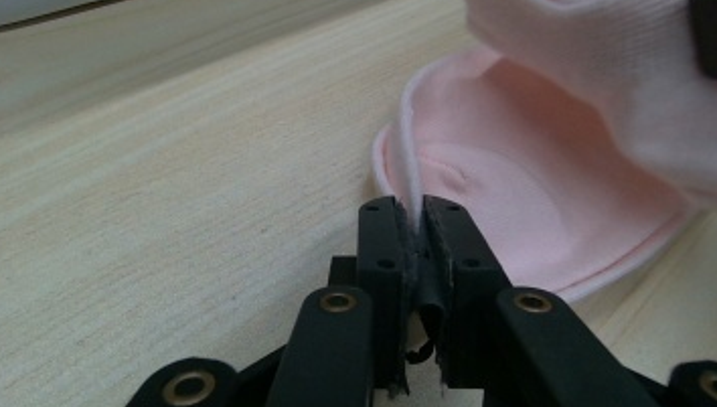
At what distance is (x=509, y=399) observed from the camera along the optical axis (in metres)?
0.061

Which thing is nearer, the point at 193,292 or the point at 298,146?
the point at 193,292

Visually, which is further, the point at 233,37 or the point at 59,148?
the point at 233,37

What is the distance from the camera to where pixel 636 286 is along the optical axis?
12.0cm

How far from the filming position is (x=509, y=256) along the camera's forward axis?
0.356 feet

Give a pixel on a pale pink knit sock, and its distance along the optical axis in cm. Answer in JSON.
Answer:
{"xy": [549, 160], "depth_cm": 12.8}

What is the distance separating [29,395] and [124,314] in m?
0.022

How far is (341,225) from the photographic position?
119mm

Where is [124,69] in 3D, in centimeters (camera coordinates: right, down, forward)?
(-7.2, -4.1, 13.9)

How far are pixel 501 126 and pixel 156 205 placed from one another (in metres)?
0.100

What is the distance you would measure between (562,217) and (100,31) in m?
0.154

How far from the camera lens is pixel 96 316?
98mm

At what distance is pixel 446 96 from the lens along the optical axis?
0.135m

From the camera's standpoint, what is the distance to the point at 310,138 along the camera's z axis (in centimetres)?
13.4

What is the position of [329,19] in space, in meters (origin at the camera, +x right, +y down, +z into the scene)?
(-0.011, -0.069, 0.166)

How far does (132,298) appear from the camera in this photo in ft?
0.332

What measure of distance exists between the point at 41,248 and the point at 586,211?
139 mm
